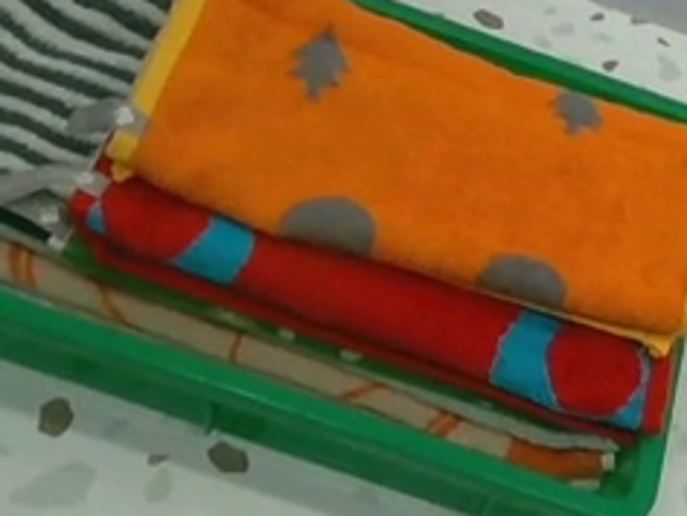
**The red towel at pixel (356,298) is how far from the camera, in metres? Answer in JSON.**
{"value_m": 0.461}

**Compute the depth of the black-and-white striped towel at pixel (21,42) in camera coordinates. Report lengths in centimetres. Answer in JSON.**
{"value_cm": 52.3}

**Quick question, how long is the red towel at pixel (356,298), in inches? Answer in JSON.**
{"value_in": 9.9}

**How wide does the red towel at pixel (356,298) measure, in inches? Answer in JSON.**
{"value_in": 1.4}

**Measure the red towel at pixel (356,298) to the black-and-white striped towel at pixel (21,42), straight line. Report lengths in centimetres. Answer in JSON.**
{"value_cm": 21.6}

